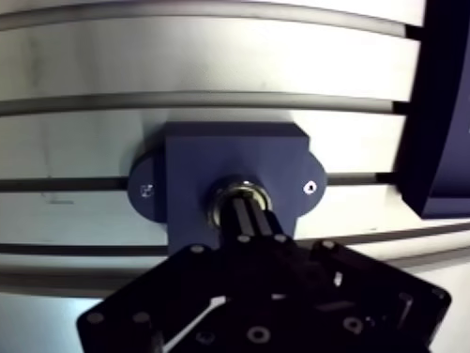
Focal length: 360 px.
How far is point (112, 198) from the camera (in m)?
0.216
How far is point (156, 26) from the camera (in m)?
0.173
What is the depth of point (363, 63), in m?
0.183
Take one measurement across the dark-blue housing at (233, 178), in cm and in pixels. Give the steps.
Actual size ~ 11.4 cm
Opposite edges: (128, 194), (322, 165)
Apparent size = sqrt((322 - 128)**2 + (194 - 165)**2) = 196 px
